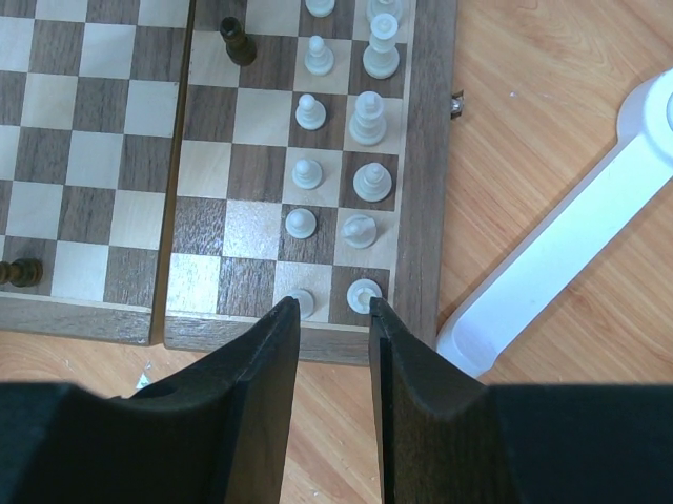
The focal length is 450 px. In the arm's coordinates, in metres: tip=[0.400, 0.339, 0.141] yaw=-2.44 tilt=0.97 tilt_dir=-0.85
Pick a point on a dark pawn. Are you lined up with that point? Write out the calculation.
Dark pawn: pixel (19, 273)
Where the gripper would land if it went straight down: (344, 304)
Error right in the image ≈ -0.168 m
Error up in the image ≈ 0.015 m
Image right, in the arm's axes = (cos(yaw), sin(yaw)) = (cos(-2.44), sin(-2.44)) = (-0.764, -0.645)
Image up, in the arm's axes = (-sin(yaw), cos(yaw)) = (0.645, -0.764)
Move = error right · image right + error up · image up = -0.168 · (-0.764, -0.645) + 0.015 · (0.645, -0.764) = (0.138, 0.097) m
Goal = tip + move = (0.400, 0.339) + (0.138, 0.097) = (0.538, 0.436) m
Distance to move = √(0.138² + 0.097²) = 0.169 m
Lined up (within 0.02 m)? 0.169 ≥ 0.02, so no
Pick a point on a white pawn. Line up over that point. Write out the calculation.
White pawn: pixel (320, 57)
Where the gripper would land if it went straight down: (344, 304)
Error right in the image ≈ -0.013 m
Error up in the image ≈ 0.127 m
Image right, in the arm's axes = (cos(yaw), sin(yaw)) = (cos(-2.44), sin(-2.44)) = (-0.764, -0.645)
Image up, in the arm's axes = (-sin(yaw), cos(yaw)) = (0.645, -0.764)
Move = error right · image right + error up · image up = -0.013 · (-0.764, -0.645) + 0.127 · (0.645, -0.764) = (0.092, -0.089) m
Goal = tip + move = (0.400, 0.339) + (0.092, -0.089) = (0.492, 0.250) m
Distance to move = √(0.092² + (-0.089)²) = 0.128 m
Lined up already (within 0.02 m)? 0.128 ≥ 0.02, so no
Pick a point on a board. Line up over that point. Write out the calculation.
Board: pixel (118, 149)
Where the gripper would land if it went straight down: (344, 304)
Error right in the image ≈ -0.124 m
Error up in the image ≈ 0.084 m
Image right, in the arm's axes = (cos(yaw), sin(yaw)) = (cos(-2.44), sin(-2.44)) = (-0.764, -0.645)
Image up, in the arm's axes = (-sin(yaw), cos(yaw)) = (0.645, -0.764)
Move = error right · image right + error up · image up = -0.124 · (-0.764, -0.645) + 0.084 · (0.645, -0.764) = (0.149, 0.016) m
Goal = tip + move = (0.400, 0.339) + (0.149, 0.016) = (0.549, 0.355) m
Distance to move = √(0.149² + 0.016²) = 0.150 m
Lined up already (within 0.02 m)? 0.150 ≥ 0.02, so no
